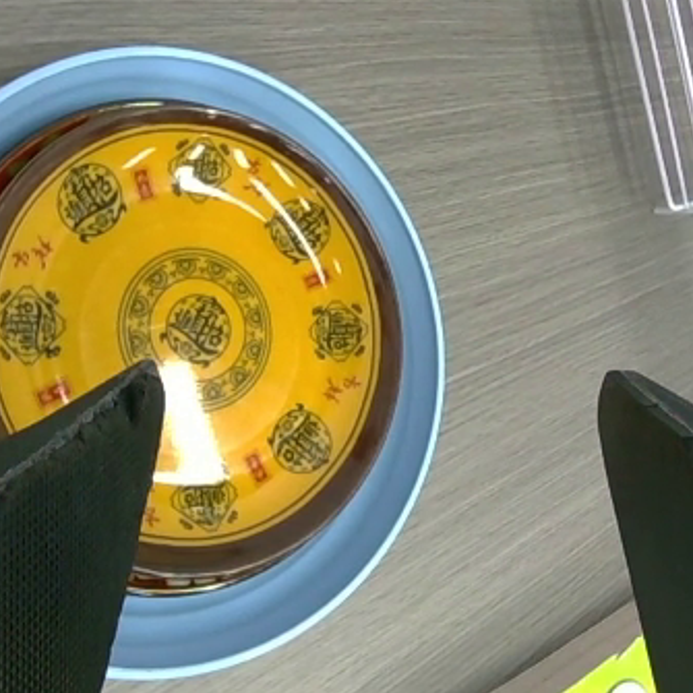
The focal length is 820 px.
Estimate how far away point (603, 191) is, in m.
0.454
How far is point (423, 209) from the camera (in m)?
0.365
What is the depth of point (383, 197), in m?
0.316
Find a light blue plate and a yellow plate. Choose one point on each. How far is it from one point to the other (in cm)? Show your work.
Light blue plate: at (170, 636), depth ~ 24.6 cm
Yellow plate: at (170, 234), depth ~ 26.8 cm
Offset in the image plane ~ 12.4 cm
Depth offset = 26.8 - 24.6 = 2.2 cm
Total distance = sqrt(offset in the image plane**2 + depth offset**2) = sqrt(12.4**2 + 2.2**2) = 12.6 cm
